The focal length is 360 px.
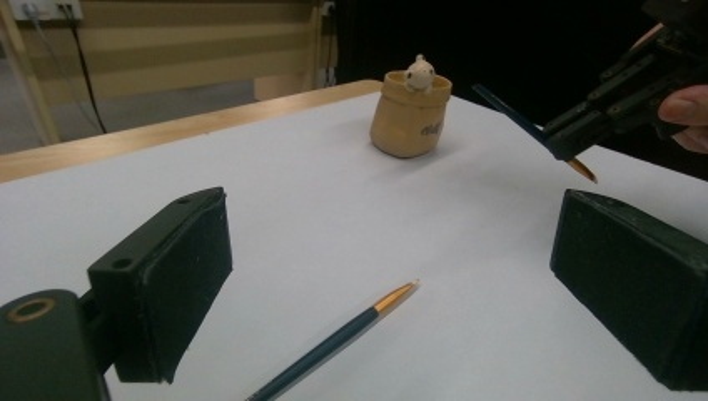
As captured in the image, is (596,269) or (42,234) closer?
(596,269)

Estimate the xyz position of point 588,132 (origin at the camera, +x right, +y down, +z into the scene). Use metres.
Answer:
(0.173, -0.050, 0.265)

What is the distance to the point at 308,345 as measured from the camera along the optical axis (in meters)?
0.20

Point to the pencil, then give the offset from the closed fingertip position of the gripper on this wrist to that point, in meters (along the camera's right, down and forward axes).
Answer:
(334, 343), offset (-0.020, 0.071, 0.085)

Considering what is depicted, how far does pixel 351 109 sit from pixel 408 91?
0.510 feet

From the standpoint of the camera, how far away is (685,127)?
0.832 feet

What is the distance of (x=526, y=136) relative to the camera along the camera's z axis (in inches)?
19.16

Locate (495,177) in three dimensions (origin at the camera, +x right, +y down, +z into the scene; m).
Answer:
(0.151, -0.024, 0.386)

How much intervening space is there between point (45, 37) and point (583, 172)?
1529mm

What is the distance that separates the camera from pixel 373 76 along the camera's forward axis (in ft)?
4.96

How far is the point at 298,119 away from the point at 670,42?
0.36 metres

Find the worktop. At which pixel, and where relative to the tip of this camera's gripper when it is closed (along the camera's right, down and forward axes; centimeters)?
(334, 218), offset (-2.5, 0.7, 18.9)

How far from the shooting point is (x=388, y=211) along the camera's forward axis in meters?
0.32

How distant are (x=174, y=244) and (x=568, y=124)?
0.30 metres

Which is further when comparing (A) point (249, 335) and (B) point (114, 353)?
(A) point (249, 335)

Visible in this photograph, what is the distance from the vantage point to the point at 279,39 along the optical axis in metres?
1.71

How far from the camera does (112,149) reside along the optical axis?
38.8 centimetres

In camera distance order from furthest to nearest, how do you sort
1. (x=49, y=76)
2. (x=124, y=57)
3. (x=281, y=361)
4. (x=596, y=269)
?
(x=124, y=57), (x=49, y=76), (x=281, y=361), (x=596, y=269)

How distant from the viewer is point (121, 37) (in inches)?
50.56
